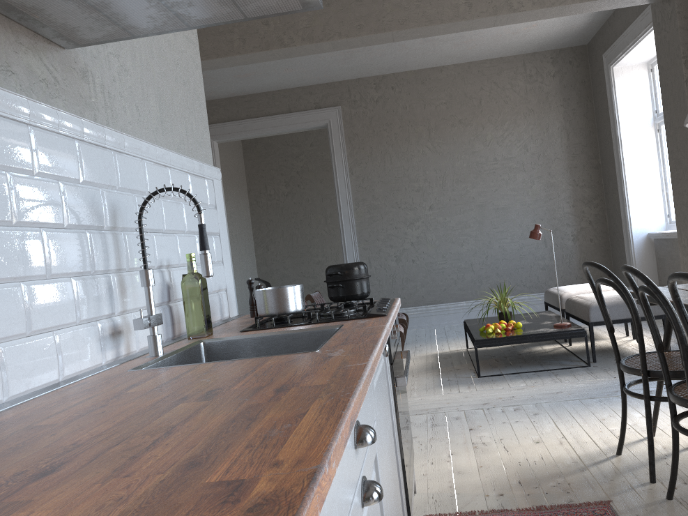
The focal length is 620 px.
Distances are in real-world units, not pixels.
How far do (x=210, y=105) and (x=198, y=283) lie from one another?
6652 mm

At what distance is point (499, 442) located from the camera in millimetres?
3199

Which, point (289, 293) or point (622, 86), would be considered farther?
point (622, 86)

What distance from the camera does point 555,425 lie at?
3.37m

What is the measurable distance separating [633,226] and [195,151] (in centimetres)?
562

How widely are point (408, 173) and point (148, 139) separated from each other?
5.95 m

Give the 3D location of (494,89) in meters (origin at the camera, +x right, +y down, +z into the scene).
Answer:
(1.90, -2.13, 7.73)

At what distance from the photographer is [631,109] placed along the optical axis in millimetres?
6702

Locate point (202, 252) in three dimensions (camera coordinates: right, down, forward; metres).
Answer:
(-0.39, -0.01, 1.70)

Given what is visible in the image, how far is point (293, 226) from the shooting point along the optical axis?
10.5 meters

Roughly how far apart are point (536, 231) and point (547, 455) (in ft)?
7.82

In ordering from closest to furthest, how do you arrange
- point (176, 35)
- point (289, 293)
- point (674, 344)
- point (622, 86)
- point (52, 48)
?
point (52, 48)
point (289, 293)
point (176, 35)
point (674, 344)
point (622, 86)

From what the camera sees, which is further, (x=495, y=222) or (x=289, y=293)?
(x=495, y=222)

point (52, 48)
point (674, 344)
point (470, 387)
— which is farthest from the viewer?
point (674, 344)

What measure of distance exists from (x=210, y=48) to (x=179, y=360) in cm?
390

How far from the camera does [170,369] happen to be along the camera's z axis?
1.45 metres

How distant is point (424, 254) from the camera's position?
789 cm

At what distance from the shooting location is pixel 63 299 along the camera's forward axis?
149 centimetres

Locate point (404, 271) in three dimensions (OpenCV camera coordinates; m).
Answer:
(0.78, 0.17, 7.93)

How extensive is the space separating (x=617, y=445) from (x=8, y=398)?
8.33ft

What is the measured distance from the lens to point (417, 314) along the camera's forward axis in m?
7.89

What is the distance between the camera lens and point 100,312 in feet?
5.40

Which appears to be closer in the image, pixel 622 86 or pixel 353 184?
pixel 622 86
